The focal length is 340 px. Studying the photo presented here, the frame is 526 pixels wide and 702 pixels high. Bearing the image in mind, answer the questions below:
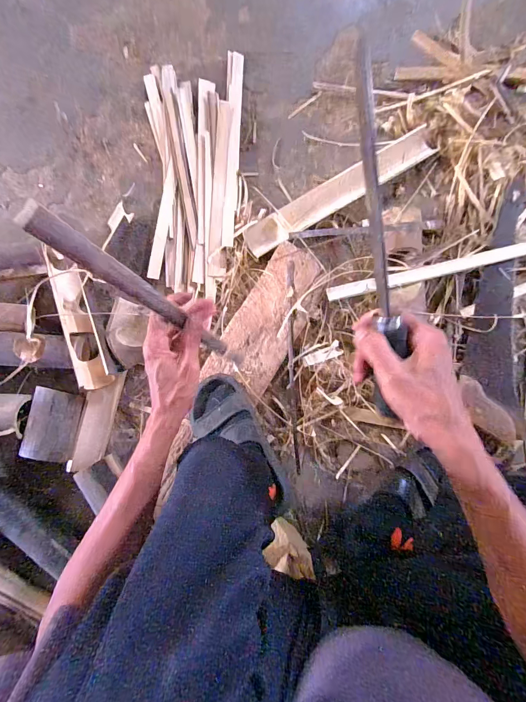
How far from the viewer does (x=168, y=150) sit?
0.683 m

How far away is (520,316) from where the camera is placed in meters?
0.640

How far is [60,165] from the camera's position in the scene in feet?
2.358

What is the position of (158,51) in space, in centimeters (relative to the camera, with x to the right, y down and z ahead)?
(-22.6, -63.4, 73.6)

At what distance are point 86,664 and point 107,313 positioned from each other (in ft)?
2.175

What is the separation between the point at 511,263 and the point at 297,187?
1.337 feet

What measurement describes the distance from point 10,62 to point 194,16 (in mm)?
408

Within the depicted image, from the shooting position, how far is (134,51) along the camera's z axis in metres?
0.735

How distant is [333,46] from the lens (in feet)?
2.371

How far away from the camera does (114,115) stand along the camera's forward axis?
0.721 m

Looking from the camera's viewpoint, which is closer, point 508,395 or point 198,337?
point 198,337

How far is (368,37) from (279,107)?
0.226m

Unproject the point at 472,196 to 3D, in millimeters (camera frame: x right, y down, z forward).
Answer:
(376, -277, 656)

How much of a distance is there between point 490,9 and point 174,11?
0.627m

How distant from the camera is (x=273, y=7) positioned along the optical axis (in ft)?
2.411

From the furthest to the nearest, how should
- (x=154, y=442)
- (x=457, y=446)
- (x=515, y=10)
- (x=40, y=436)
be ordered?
(x=515, y=10), (x=40, y=436), (x=154, y=442), (x=457, y=446)

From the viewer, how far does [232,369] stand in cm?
60.7

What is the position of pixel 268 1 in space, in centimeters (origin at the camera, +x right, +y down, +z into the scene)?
(0.6, -71.9, 73.6)

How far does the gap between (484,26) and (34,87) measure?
0.910 m

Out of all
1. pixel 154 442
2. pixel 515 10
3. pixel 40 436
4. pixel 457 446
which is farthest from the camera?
pixel 515 10

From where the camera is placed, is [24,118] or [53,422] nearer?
[53,422]

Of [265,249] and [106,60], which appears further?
[106,60]

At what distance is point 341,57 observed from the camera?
720 millimetres
